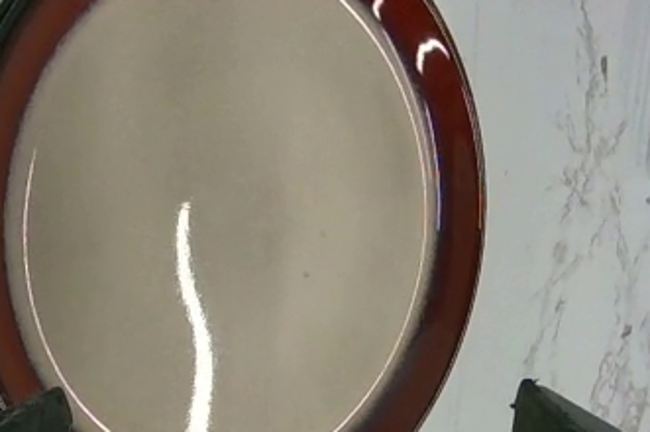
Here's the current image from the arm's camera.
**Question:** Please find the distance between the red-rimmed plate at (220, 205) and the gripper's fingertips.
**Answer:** 116 mm

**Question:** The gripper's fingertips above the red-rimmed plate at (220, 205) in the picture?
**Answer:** no

